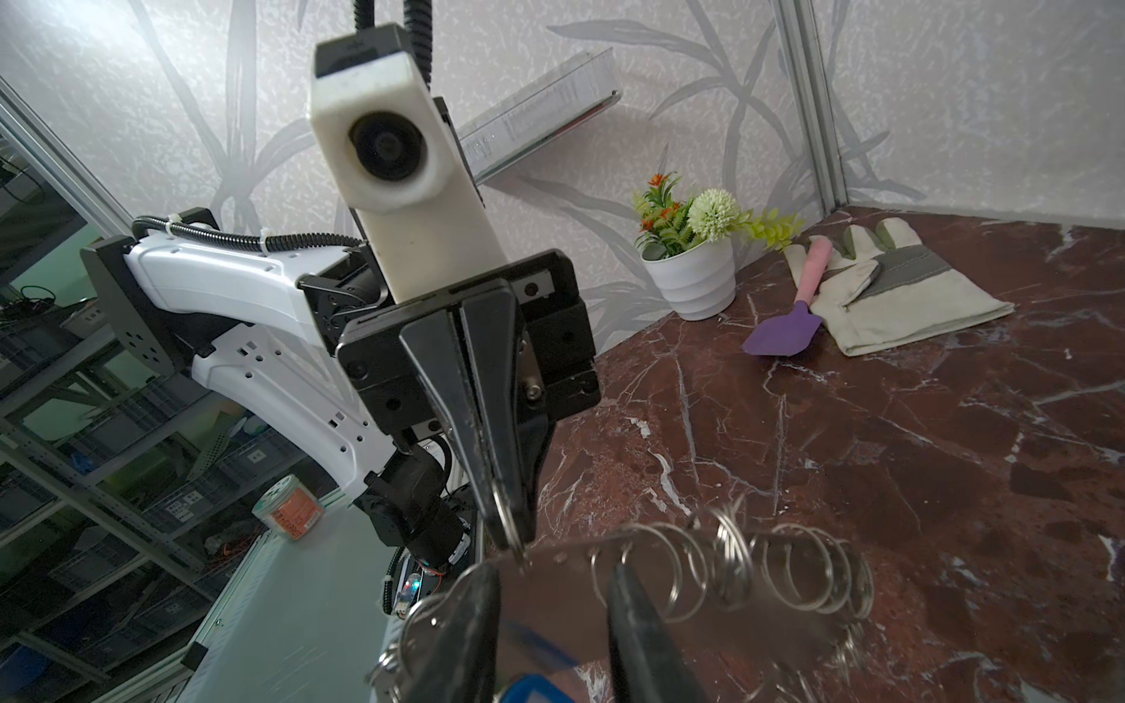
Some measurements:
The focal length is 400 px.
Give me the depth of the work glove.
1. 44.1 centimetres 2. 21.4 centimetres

1. 44.1 centimetres

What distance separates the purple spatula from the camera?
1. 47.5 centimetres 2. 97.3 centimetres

1. 47.5 centimetres

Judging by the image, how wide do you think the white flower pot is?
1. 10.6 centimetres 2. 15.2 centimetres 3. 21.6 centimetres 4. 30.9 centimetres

1. 10.6 centimetres

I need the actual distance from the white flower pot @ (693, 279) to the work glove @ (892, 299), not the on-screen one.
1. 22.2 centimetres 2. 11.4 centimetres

1. 22.2 centimetres

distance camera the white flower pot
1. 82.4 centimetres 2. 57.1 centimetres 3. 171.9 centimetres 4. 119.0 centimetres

2. 57.1 centimetres

